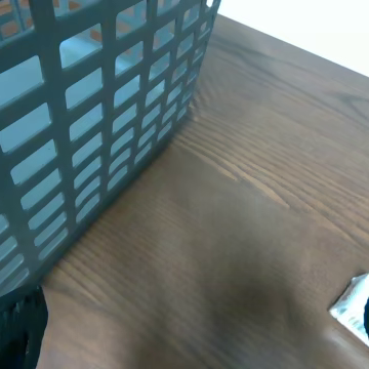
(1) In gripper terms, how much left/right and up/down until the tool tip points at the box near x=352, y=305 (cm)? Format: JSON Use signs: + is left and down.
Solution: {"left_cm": -13.1, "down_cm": 15.0}
